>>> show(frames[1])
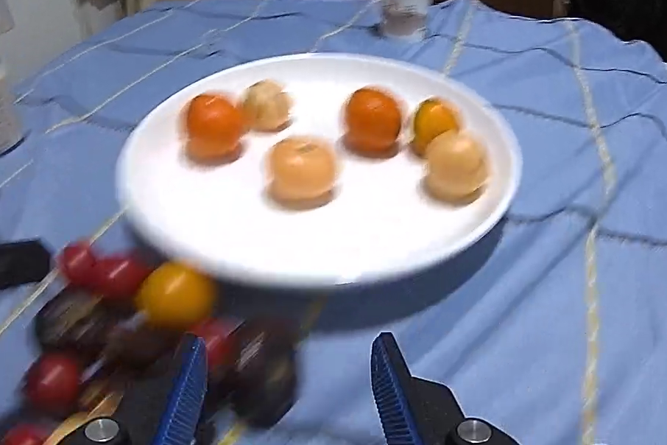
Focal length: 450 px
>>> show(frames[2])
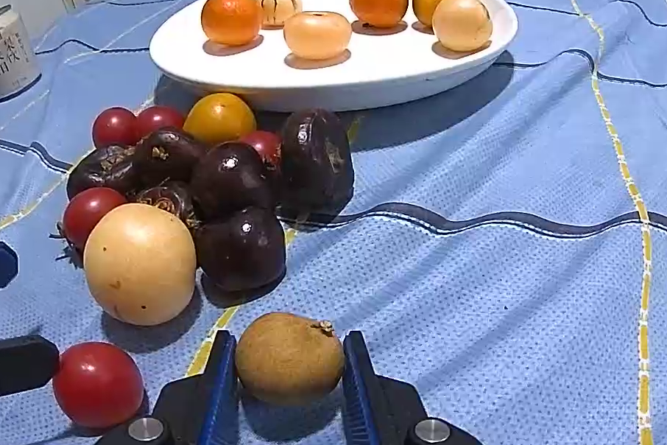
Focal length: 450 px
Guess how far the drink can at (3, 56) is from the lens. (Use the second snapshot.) 36.6 cm
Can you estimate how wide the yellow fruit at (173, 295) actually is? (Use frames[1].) 3.6 cm
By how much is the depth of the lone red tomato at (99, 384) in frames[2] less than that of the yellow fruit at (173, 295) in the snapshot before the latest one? 8.2 cm
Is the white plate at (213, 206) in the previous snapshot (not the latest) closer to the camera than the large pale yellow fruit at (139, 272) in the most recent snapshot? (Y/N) N
